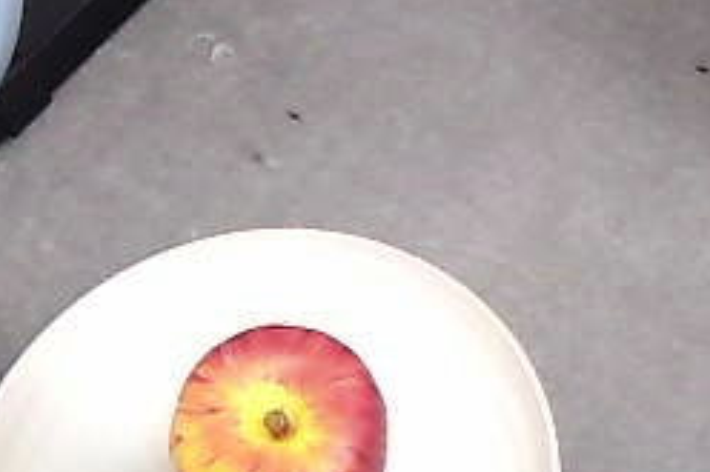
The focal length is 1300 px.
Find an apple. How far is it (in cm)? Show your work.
Location: (281, 410)
Endpoints: (170, 440), (385, 440)
Span in the image = 385 - 170 = 215 px
Actual span ≈ 6.8 cm
Depth = focal length · actual span / span in the image = 1300 · 6.8 / 215 = 41.1 cm
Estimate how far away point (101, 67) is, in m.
0.55
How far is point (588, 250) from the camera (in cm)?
49.2
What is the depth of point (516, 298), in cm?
48.6
